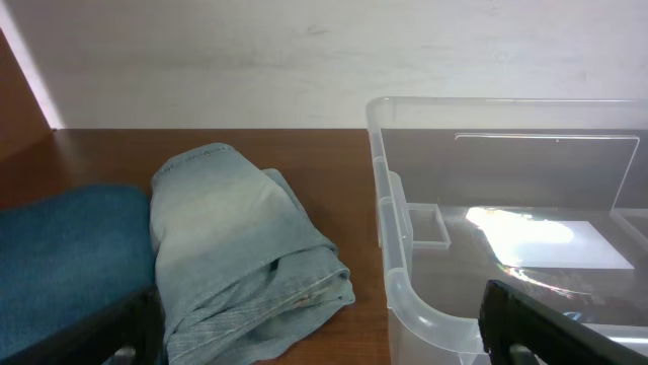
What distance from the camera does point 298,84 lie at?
1.913 feet

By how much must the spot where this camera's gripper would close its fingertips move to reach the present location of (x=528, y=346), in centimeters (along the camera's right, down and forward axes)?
(4.8, 0.4, -2.0)

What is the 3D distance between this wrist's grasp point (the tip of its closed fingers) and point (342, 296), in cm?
19.0

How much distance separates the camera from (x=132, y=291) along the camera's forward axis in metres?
0.245

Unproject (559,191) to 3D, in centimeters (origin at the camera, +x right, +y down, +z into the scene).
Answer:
(27.6, 0.9, 38.5)

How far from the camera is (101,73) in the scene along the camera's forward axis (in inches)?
23.02

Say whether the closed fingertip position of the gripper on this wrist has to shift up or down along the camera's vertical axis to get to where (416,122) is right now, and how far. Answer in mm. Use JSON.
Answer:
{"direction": "up", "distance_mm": 99}

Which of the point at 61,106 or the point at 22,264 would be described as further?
the point at 61,106

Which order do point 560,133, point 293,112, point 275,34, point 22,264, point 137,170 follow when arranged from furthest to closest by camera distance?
1. point 293,112
2. point 275,34
3. point 137,170
4. point 560,133
5. point 22,264

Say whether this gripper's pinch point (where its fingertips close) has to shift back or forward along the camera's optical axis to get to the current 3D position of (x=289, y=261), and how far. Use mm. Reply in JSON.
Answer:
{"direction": "forward", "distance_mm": 172}

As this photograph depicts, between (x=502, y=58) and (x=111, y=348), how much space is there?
0.638 metres

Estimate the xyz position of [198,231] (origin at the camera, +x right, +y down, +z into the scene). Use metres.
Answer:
(-0.119, 0.046, 0.310)

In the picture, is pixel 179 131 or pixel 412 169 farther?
pixel 179 131

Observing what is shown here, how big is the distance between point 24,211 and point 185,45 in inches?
14.25

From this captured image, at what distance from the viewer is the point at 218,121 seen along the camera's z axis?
24.56 inches

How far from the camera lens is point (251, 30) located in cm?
54.0

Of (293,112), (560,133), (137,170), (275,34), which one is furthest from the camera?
(293,112)

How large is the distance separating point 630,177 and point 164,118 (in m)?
0.714

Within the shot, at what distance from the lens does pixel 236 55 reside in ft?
1.840

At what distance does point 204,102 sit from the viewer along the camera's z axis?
0.607m

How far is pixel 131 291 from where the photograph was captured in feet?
0.803

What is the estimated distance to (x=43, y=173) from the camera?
497mm

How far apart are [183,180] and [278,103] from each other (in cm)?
28.8

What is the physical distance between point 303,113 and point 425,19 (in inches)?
10.09

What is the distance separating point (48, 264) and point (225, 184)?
0.162 meters

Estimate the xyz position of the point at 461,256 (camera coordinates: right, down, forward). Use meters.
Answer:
(0.139, 0.074, 0.335)

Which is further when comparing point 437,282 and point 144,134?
point 144,134
